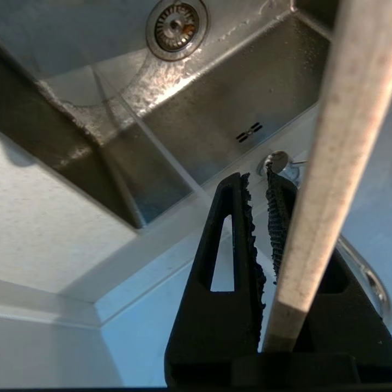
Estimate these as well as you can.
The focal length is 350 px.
distance from camera to the point at column 369, row 241?
22.2 inches.
What's the distance from my viewpoint to the point at column 71, row 177?
17.9 inches.
Along the viewing direction, how far away is the point at column 129, row 25?
21.5 inches.
